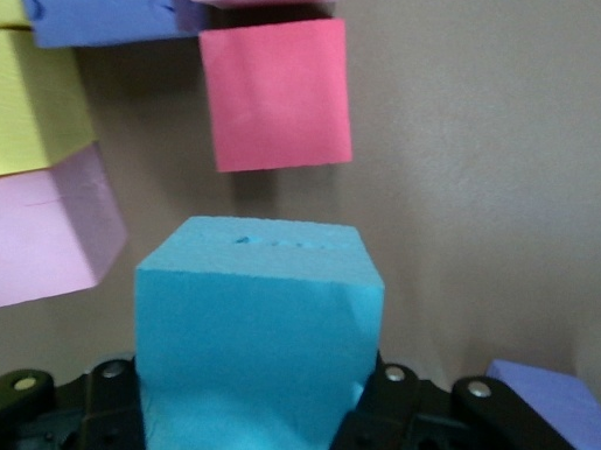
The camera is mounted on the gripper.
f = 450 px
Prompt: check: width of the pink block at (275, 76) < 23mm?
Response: no

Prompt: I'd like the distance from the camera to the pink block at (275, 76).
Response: approx. 184mm

